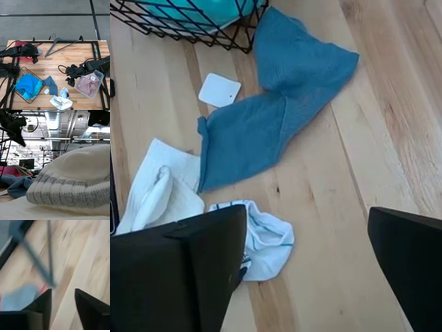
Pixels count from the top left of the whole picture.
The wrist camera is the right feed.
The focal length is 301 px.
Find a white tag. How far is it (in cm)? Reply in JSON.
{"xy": [220, 88], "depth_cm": 34.8}
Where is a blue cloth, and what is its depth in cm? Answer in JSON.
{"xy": [271, 111], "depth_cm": 31.8}
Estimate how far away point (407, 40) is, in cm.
29.9
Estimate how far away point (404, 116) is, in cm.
28.7
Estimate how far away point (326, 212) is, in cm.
29.1
